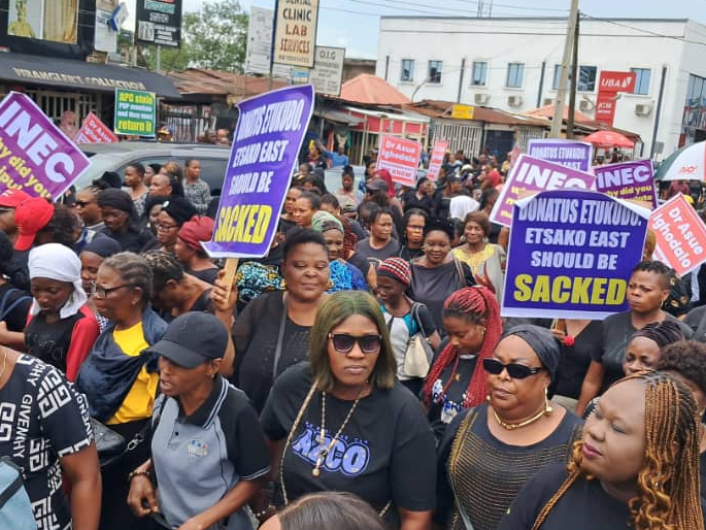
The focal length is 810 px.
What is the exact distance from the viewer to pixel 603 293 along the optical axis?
4.84 m

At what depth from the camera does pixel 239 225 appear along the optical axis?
403 cm

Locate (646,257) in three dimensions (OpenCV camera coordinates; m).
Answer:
(2.44, -0.06, 6.74)

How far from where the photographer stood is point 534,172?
708 centimetres

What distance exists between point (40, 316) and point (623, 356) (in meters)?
3.01

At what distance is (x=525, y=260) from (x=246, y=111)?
1.82m

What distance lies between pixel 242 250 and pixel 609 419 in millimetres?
2205

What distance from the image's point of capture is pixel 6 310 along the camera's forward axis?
4.30m

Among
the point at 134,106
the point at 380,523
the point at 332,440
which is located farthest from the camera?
the point at 134,106

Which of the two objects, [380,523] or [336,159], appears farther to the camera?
[336,159]

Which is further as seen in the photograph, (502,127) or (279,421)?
(502,127)

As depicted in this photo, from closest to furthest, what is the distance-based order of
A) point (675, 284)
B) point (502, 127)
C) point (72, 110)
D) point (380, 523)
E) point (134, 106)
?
point (380, 523)
point (675, 284)
point (134, 106)
point (72, 110)
point (502, 127)

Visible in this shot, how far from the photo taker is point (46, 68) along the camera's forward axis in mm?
18636

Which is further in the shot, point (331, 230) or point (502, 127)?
point (502, 127)

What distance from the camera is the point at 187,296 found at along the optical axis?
4.44 metres

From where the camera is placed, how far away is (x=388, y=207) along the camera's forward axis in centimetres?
981

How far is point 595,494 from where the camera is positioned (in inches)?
86.8

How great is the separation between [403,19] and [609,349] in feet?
181

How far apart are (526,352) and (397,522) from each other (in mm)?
769

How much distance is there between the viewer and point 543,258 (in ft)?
15.7

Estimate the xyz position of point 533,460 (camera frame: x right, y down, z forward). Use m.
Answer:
(0.62, 0.67, 2.80)

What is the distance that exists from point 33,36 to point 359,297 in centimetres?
1879

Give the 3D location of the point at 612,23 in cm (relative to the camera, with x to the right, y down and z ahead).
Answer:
(1616, -1503, 5030)
